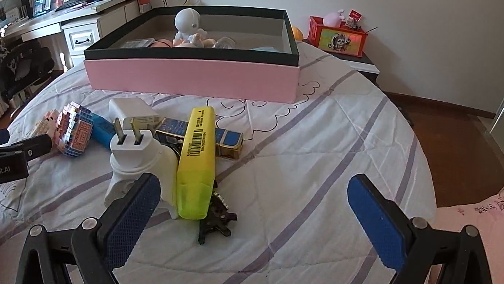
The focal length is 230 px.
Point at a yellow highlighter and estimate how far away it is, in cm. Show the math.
Pixel: (198, 160)
Edge pixels: (178, 162), (215, 163)
Apparent size = sqrt((215 - 178)^2 + (163 - 162)^2) = 37 px
Real size: about 2.6 cm
Depth = focal length * real size / apparent size = 230 * 2.6 / 37 = 16.2 cm
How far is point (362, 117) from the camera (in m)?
0.24
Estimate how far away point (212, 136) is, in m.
0.17
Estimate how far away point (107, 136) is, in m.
0.18
